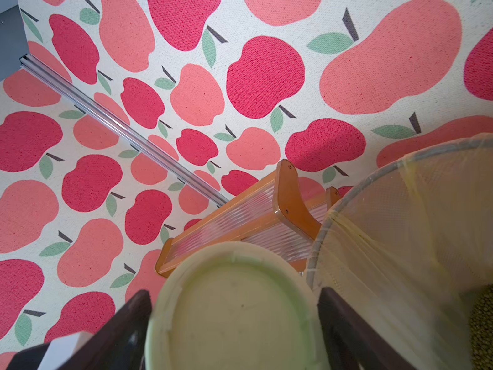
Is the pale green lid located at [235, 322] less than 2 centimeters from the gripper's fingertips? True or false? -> True
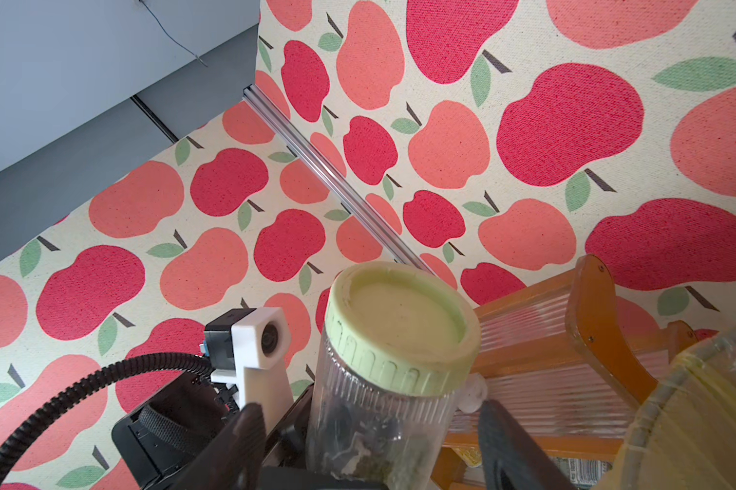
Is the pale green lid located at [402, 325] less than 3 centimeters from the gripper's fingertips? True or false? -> False
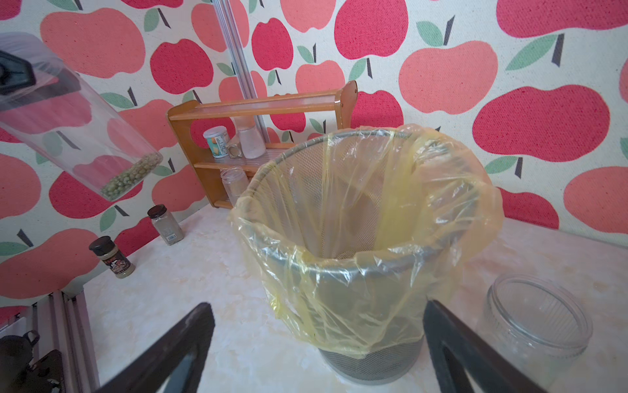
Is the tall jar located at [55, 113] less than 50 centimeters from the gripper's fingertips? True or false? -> True
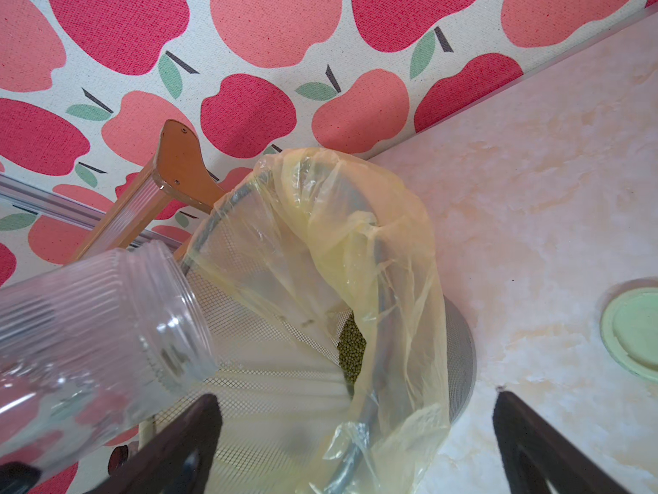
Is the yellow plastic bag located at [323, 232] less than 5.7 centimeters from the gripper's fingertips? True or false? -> False
